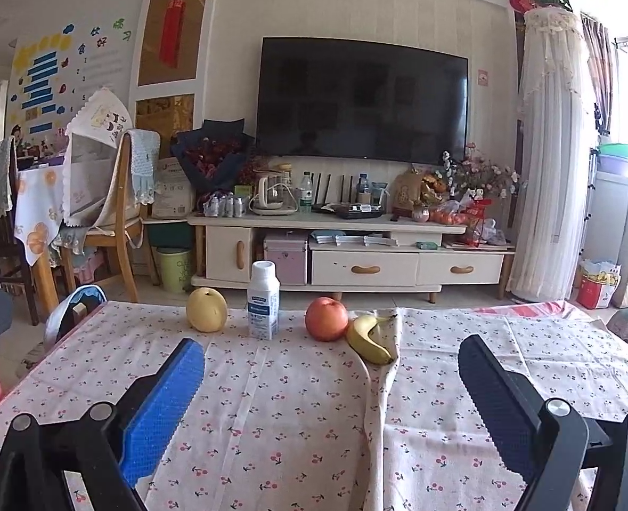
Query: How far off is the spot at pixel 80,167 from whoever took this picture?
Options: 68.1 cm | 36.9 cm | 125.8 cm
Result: 125.8 cm
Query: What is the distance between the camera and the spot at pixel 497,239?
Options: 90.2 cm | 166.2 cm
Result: 166.2 cm
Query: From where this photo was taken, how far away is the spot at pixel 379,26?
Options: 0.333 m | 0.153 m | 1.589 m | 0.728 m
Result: 1.589 m
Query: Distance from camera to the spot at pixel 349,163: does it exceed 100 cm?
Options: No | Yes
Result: Yes
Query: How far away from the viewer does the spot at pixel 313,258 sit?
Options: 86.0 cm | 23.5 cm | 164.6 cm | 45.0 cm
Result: 164.6 cm
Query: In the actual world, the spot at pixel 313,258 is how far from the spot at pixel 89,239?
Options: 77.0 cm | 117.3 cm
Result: 117.3 cm
